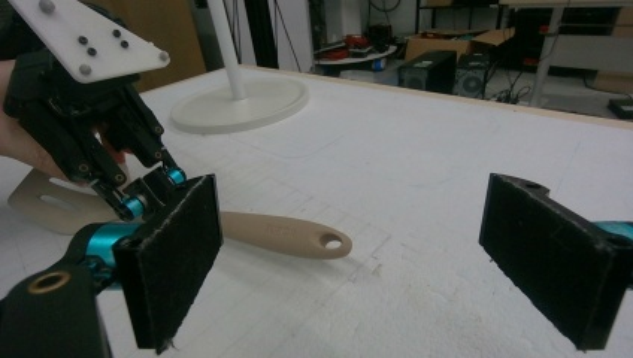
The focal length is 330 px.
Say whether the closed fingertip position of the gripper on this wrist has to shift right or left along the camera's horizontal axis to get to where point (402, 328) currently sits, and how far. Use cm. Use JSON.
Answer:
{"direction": "right", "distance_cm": 3.6}

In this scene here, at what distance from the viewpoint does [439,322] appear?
0.553ft

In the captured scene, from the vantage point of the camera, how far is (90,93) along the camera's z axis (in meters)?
0.209

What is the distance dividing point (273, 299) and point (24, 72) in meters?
0.209

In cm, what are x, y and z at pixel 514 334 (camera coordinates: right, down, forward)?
(9.8, 7.7, 15.9)

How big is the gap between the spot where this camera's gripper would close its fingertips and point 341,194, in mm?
163

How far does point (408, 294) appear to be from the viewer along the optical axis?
0.185m

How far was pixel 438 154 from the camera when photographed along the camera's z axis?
1.027 ft

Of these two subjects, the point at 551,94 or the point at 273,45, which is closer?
the point at 273,45

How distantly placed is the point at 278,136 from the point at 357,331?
0.866 feet

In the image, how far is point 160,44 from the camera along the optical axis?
1.761 m

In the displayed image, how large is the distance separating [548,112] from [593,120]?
0.041m

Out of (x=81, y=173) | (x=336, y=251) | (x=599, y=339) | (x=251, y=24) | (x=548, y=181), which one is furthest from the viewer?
(x=251, y=24)

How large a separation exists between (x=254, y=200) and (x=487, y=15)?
3.332 metres

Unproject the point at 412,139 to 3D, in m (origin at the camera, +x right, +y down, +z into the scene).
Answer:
(0.103, -0.042, 0.345)

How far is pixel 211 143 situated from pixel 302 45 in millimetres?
2226

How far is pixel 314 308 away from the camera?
0.185 metres

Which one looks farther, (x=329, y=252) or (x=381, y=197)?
(x=381, y=197)

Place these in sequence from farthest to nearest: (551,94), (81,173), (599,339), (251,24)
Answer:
(551,94) > (251,24) > (81,173) > (599,339)

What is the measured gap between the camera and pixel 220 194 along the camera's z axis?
0.961 ft

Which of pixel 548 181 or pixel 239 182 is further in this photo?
pixel 239 182

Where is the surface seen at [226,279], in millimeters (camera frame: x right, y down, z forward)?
(-58, 66, 210)

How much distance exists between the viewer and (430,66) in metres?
1.623

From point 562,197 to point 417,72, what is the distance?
4.996 feet

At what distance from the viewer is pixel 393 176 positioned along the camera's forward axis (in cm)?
28.9

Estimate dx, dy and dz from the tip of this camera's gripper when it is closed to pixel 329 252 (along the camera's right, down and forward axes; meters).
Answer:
(-0.001, 0.038, 0.082)

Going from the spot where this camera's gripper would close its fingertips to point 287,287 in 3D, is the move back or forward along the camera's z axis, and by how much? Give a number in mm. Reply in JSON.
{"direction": "forward", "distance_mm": 87}
